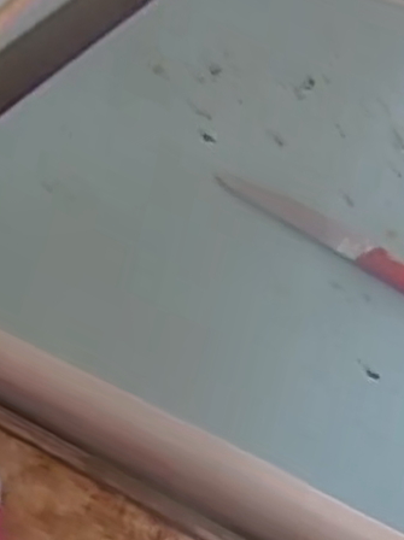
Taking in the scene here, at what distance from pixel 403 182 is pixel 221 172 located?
0.14m

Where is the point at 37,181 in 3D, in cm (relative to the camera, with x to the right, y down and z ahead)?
(-12.3, -6.6, 70.3)

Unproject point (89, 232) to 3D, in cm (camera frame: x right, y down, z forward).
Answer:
(-8.2, -2.7, 67.7)

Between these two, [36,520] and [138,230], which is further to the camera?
[138,230]

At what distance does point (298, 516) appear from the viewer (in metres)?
0.50

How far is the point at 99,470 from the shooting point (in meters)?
0.56

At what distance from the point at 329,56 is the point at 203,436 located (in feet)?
1.35

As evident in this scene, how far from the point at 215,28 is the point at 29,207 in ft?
0.84

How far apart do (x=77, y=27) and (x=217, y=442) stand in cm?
59.8

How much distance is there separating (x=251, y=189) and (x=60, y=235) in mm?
147

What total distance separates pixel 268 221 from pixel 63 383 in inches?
7.42

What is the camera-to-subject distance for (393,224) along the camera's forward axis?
2.132 feet

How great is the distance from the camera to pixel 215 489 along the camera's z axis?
0.52 m

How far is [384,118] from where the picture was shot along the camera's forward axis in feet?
2.40

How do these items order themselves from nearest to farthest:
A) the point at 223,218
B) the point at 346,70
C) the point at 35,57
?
the point at 223,218
the point at 346,70
the point at 35,57

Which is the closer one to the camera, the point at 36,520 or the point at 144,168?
the point at 36,520

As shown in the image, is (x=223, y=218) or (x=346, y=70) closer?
(x=223, y=218)

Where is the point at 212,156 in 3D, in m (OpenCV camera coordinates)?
(0.009, -0.088, 0.711)

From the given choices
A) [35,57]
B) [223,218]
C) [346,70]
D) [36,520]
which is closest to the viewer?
[36,520]

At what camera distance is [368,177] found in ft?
2.23

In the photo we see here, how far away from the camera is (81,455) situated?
56.5 cm

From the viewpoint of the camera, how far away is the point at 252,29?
0.84 m

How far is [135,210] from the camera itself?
26.53 inches
